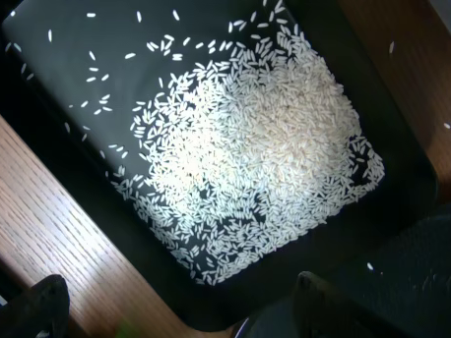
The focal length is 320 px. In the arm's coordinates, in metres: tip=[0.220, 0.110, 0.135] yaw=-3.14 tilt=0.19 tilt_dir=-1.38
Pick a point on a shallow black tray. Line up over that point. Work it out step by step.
Shallow black tray: at (210, 308)
Going straight down, the gripper lands at: (185, 171)
Error right in the picture ≈ 0.021 m
Error up in the picture ≈ -0.103 m
Picture right, in the arm's axes = (cos(yaw), sin(yaw)) = (cos(-3.14), sin(-3.14)) = (-1.000, -0.002)
Picture up, in the arm's axes = (-sin(yaw), cos(yaw)) = (0.002, -1.000)
Move = error right × picture right + error up × picture up = 0.021 × (-1.000, -0.002) + (-0.103) × (0.002, -1.000) = (-0.021, 0.103) m
Target = tip + move = (0.220, 0.110) + (-0.021, 0.103) = (0.199, 0.213) m
Length of the move = √((-0.021)² + 0.103²) = 0.105 m
Already lined up (within 0.02 m)? 0.105 ≥ 0.02, so no
